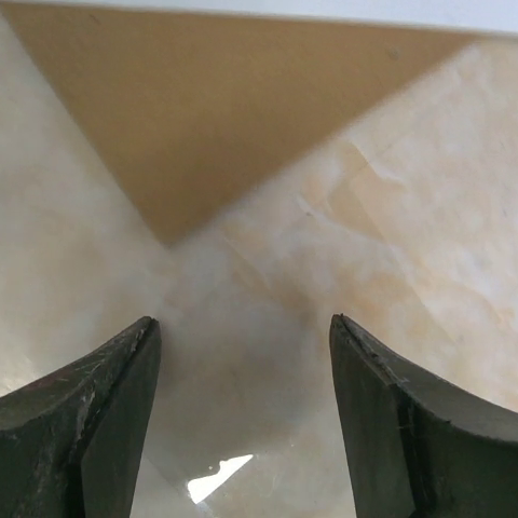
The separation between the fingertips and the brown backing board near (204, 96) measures 7.7 centimeters.
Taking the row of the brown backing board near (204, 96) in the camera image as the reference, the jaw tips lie below it.
